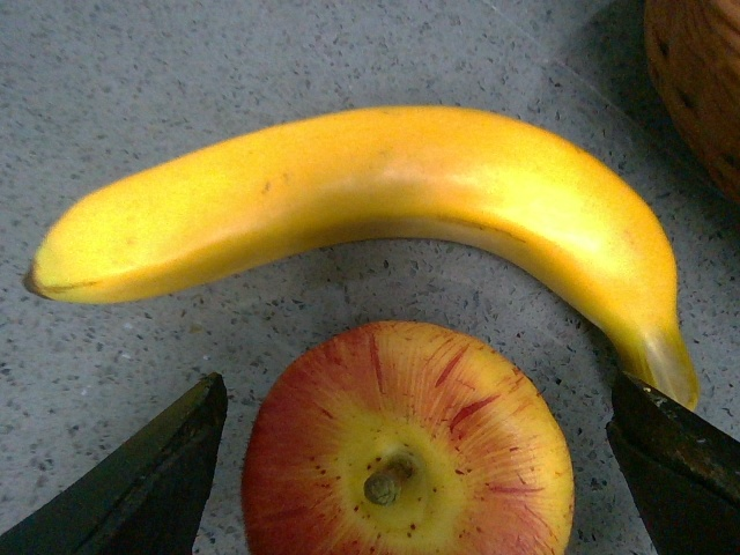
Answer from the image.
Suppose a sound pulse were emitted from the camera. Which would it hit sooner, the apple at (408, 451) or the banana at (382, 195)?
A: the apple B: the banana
A
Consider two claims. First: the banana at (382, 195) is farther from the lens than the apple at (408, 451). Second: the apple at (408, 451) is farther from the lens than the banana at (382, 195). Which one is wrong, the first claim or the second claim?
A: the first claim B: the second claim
B
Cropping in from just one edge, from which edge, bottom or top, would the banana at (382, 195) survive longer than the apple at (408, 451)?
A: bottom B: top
A
